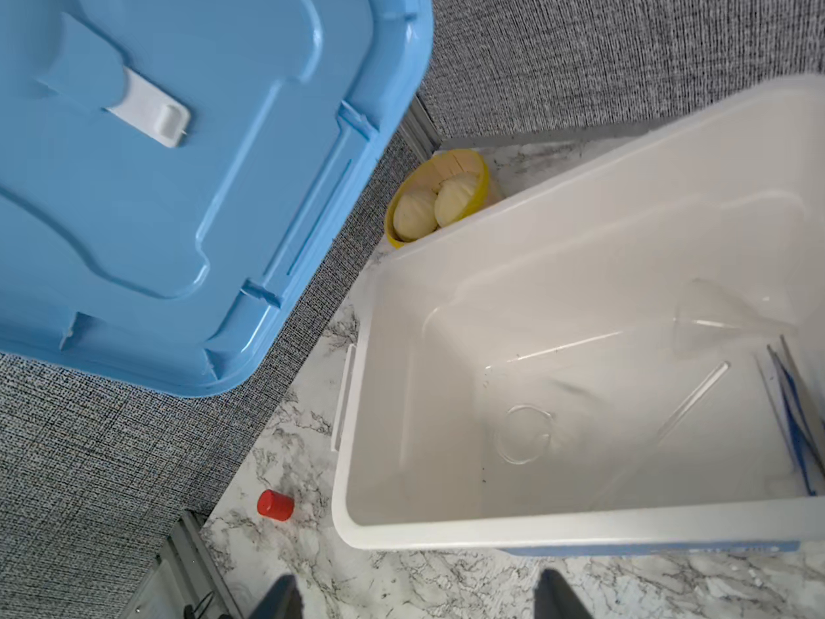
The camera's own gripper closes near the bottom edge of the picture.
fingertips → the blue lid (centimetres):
21
